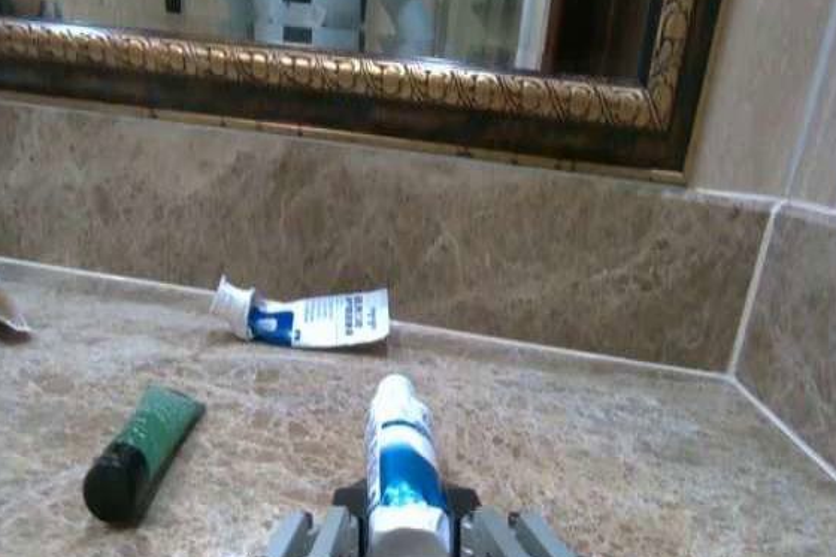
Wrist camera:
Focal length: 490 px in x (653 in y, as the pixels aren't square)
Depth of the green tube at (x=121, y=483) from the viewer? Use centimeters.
I'd estimate 23.1cm.

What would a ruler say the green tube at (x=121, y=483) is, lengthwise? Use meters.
My estimate is 0.079m.

